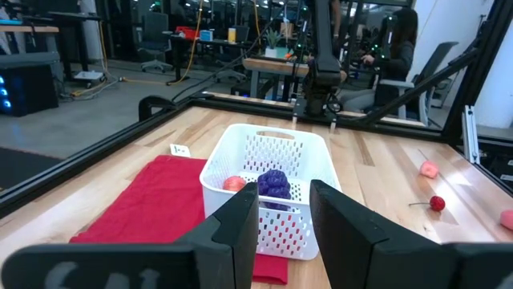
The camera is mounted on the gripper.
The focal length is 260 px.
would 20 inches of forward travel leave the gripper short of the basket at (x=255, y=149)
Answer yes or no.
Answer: no
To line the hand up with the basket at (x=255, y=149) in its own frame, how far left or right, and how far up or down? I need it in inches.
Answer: left: 0.7, down: 4.2
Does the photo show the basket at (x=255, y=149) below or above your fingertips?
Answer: above
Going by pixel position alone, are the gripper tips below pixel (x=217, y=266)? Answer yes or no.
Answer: no
